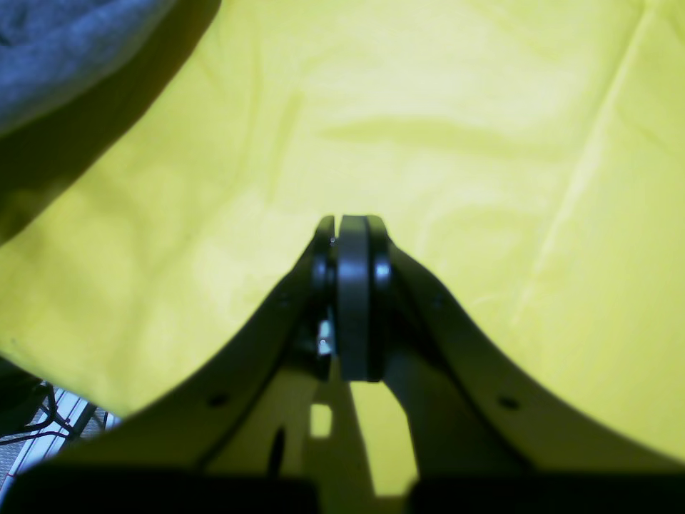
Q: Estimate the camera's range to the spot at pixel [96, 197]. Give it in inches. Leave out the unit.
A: 7.2
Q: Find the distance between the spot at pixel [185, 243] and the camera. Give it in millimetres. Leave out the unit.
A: 192
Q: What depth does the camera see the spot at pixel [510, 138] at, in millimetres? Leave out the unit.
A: 249
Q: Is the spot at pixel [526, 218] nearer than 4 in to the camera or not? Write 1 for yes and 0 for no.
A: 0
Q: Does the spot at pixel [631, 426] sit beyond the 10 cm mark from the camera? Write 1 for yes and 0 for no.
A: 1
